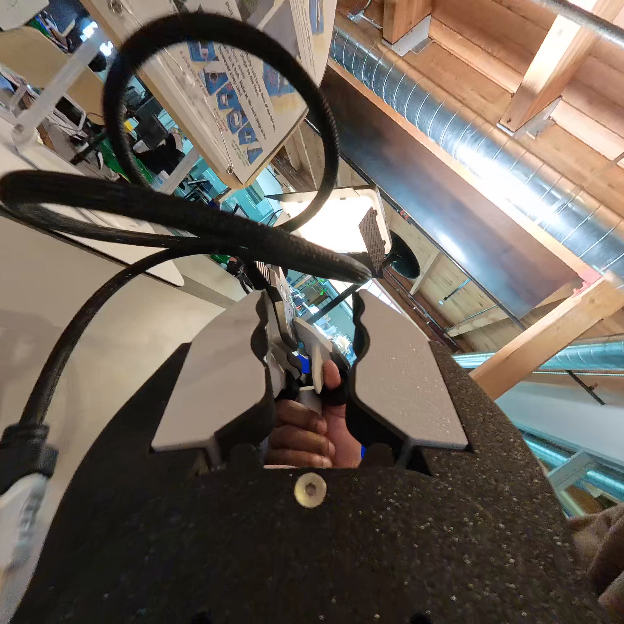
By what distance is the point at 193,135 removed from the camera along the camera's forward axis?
0.345 m

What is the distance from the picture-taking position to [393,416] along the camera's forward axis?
6.7 cm

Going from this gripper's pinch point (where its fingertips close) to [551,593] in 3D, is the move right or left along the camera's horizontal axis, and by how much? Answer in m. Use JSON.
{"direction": "right", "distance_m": 0.037}

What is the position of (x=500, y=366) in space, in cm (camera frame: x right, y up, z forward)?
(120.9, -34.8, 168.4)

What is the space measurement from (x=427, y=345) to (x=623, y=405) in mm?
4008

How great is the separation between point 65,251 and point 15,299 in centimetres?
8.5

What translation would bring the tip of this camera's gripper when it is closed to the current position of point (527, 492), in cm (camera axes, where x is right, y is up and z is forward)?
(4.4, -4.6, -9.1)

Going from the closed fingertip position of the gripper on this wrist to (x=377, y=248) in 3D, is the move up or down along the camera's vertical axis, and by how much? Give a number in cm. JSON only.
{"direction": "up", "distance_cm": 14.9}

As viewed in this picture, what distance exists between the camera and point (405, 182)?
2354 millimetres

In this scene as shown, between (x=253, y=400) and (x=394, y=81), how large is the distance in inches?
98.36

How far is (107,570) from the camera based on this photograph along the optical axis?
40mm

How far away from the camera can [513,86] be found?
196.8 centimetres

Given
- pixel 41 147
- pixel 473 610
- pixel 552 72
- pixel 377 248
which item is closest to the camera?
pixel 473 610

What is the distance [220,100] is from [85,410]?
1.261 feet

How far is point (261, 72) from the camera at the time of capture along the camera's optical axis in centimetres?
35.6

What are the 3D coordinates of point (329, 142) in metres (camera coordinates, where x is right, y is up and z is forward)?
(0.008, 0.080, 0.123)

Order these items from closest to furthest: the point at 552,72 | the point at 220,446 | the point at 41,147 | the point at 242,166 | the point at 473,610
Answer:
the point at 473,610 → the point at 220,446 → the point at 41,147 → the point at 242,166 → the point at 552,72

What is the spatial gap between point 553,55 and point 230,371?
90.88 inches

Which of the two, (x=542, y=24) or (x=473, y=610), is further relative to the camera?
(x=542, y=24)

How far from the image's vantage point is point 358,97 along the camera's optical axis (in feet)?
8.732

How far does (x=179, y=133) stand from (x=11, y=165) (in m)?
4.018

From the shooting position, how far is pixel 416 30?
2.165 metres

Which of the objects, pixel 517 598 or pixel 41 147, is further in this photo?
pixel 41 147

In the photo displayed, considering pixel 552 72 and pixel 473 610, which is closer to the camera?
pixel 473 610

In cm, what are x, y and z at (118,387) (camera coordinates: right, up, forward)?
(-13.1, -5.1, 17.7)

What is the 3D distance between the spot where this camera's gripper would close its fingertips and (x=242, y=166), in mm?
385

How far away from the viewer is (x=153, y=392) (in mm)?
73
